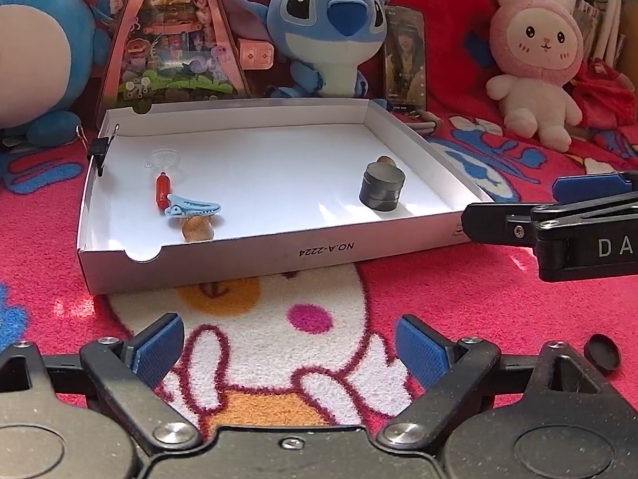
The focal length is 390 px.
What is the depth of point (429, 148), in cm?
35.6
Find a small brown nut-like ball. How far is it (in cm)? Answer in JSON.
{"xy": [196, 228], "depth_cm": 24.7}
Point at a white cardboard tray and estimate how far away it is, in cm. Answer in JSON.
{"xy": [281, 163], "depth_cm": 35.6}
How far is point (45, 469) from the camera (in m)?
0.04
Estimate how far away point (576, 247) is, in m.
0.10
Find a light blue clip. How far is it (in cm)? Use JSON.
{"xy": [182, 207], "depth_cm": 26.4}
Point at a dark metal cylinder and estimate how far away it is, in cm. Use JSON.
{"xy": [383, 180], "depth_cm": 29.9}
